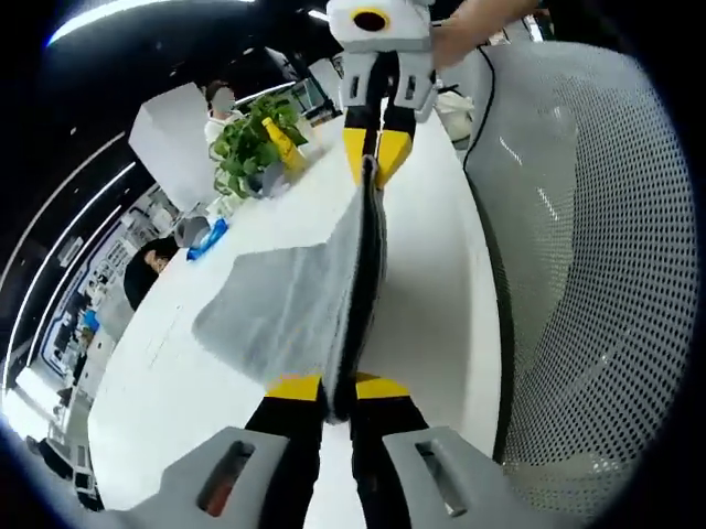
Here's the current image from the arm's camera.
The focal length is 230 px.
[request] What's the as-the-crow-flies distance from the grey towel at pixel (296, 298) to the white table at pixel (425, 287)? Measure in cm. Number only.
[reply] 14.7
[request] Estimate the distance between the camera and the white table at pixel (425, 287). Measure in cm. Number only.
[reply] 20.3
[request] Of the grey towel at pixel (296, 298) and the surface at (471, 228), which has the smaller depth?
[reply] surface at (471, 228)
